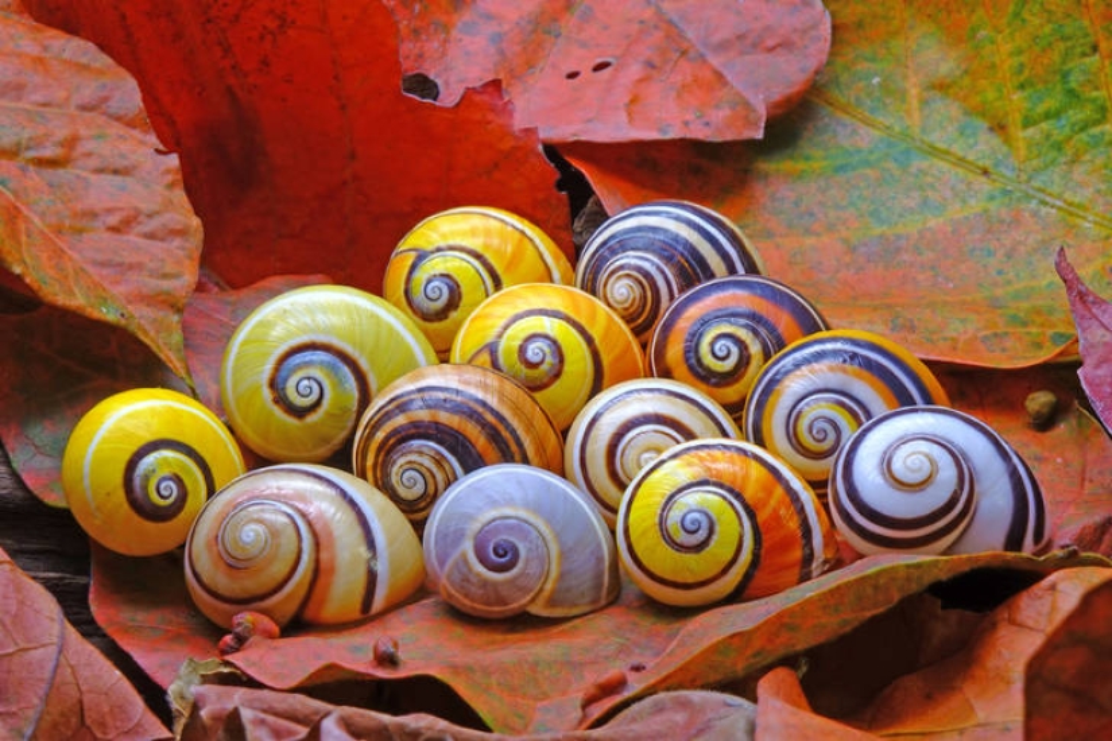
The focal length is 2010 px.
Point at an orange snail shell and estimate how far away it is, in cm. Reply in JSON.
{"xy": [448, 431], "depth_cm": 22.2}
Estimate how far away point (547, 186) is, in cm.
25.6
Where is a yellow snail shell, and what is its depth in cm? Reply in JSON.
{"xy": [301, 547], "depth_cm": 21.3}
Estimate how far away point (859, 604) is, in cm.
19.0
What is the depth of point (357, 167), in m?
0.260
